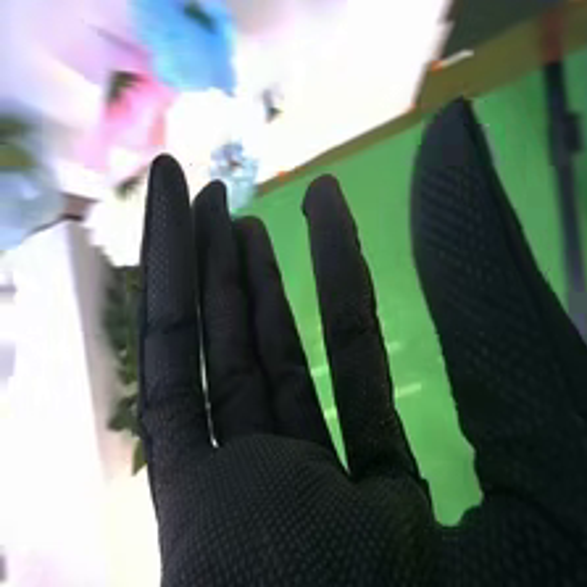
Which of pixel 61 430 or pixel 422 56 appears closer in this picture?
pixel 422 56

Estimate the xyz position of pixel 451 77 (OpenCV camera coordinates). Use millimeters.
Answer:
(158, -121, 292)

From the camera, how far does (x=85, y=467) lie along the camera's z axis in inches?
104.49

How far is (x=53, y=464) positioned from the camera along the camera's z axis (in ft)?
8.704

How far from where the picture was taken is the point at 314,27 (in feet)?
0.555

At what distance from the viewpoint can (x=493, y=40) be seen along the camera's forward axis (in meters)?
0.256

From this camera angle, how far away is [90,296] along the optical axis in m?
2.798

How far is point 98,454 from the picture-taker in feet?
8.778

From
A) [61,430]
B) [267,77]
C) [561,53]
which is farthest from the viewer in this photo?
[61,430]

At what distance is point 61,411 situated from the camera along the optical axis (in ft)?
8.713

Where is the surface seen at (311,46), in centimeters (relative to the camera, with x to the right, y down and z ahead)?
(1.1, -8.6, 18.2)

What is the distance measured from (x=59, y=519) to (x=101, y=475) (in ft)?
1.382

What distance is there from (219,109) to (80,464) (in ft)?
10.506

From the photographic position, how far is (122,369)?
292.5cm

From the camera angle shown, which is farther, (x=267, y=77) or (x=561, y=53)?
(x=561, y=53)

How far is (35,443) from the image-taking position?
8.705ft

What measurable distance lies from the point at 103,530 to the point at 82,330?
102.1cm

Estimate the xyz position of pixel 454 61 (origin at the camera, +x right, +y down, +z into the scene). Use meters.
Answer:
(0.146, -0.119, 0.265)

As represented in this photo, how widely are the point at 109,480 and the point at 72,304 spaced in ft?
3.136

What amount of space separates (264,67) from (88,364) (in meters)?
3.157

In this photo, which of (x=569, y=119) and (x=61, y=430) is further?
(x=61, y=430)

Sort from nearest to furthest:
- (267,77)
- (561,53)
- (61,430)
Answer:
1. (267,77)
2. (561,53)
3. (61,430)

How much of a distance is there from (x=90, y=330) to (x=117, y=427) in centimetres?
56.8
